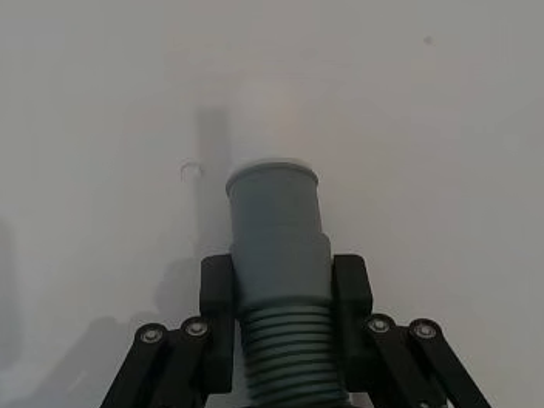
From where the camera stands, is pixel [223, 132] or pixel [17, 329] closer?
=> Pixel [17, 329].
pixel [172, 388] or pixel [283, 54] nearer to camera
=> Pixel [172, 388].
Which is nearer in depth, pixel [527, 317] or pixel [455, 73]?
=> Pixel [527, 317].
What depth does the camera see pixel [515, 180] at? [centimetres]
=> Approx. 19.3 cm.
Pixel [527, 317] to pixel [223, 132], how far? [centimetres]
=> Approx. 10.7 cm.
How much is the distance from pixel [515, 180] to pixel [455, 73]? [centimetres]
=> Approx. 4.2 cm.
